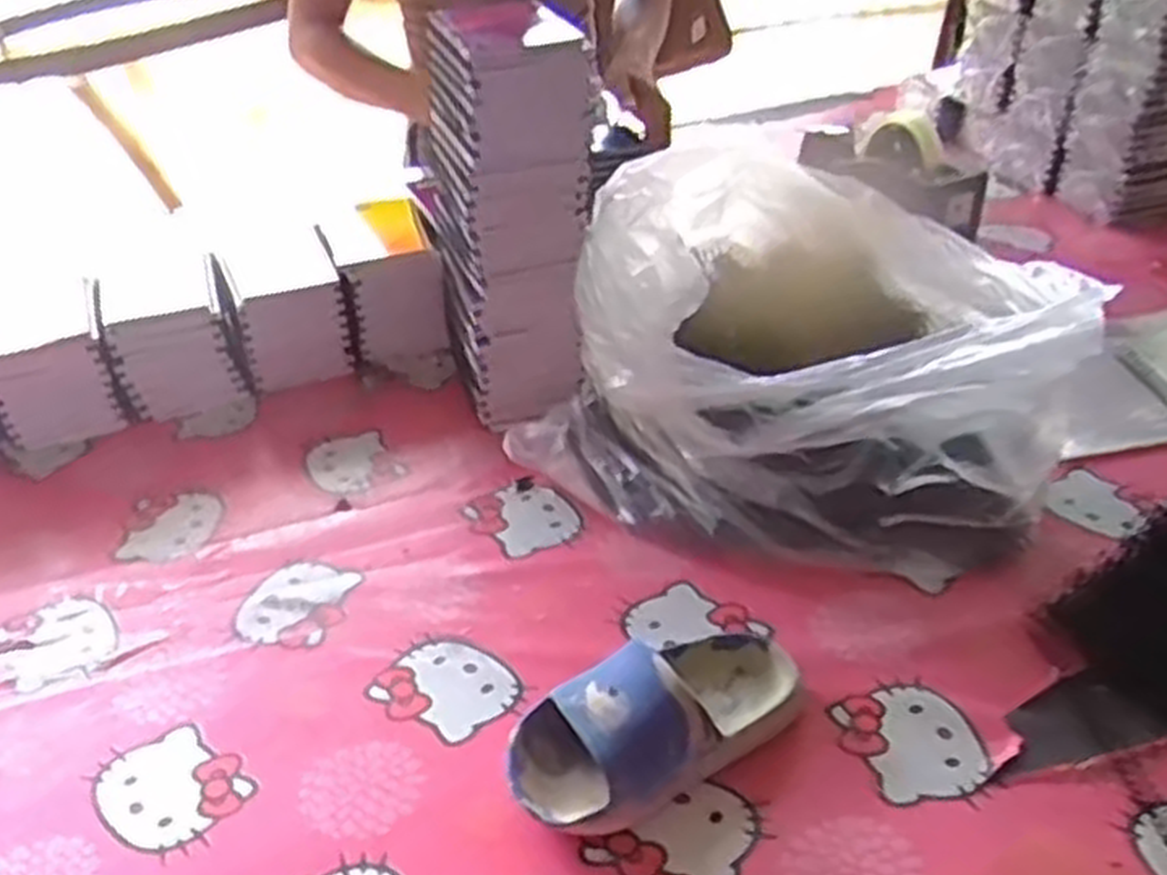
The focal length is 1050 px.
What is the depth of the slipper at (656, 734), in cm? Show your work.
Edges: (521, 804), (778, 644)
Physical size parallel to the image plane ~ 16.5 cm
Apparent size = sqrt((778 - 521)**2 + (804 - 644)**2) = 303 px
Depth = focal length * physical size / apparent size = 1050 * 16.5 / 303 = 57.2 cm
